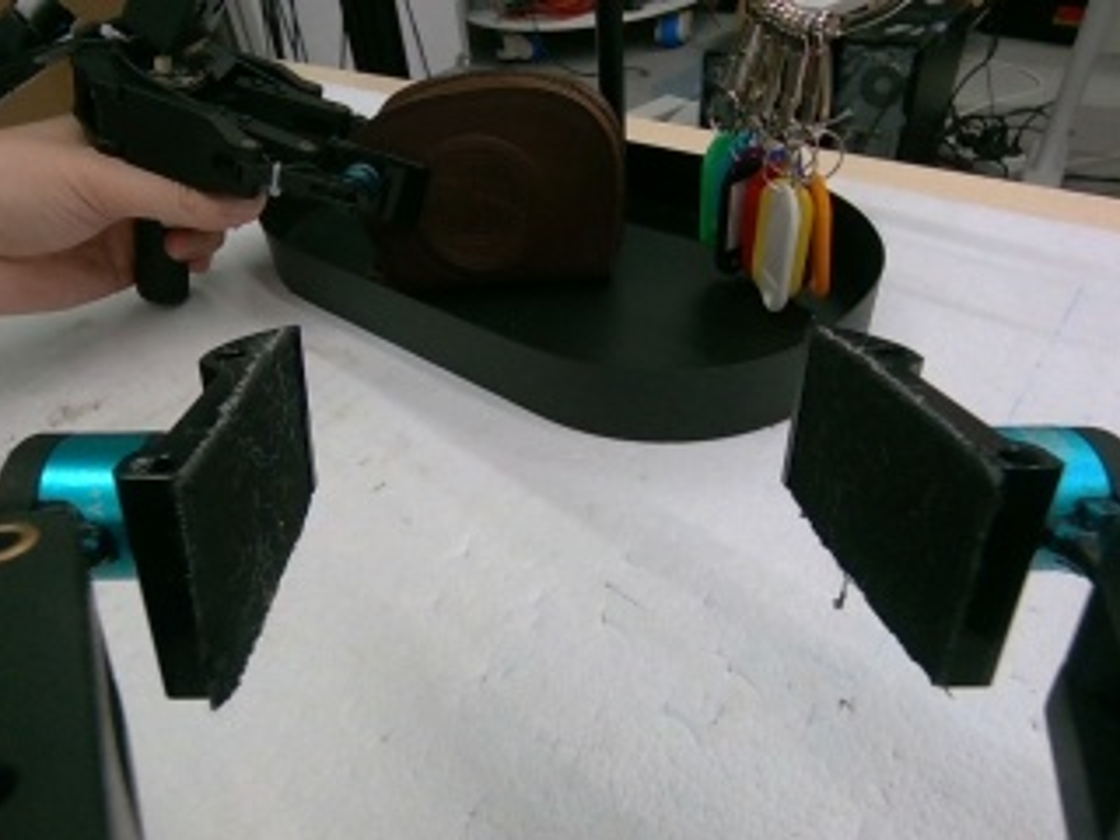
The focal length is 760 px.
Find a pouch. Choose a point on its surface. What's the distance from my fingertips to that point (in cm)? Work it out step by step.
Where the fingertips would meet: pixel (550, 463), depth ~ 11.2 cm
Pouch: pixel (512, 131), depth ~ 29.3 cm
Forward = object depth - fingertip depth = 29.3 - 11.2 = 18.1 cm
Right of the fingertips ~ 0.0 cm
Down from the fingertips ~ -11.7 cm
Distance = sqrt(forward**2 + right**2 + down**2) = sqrt(18.1**2 + 0.0**2 + (-11.7)**2) = 21.6 cm
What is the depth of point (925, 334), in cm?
27.4
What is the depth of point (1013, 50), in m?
2.24
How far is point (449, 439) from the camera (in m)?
0.27
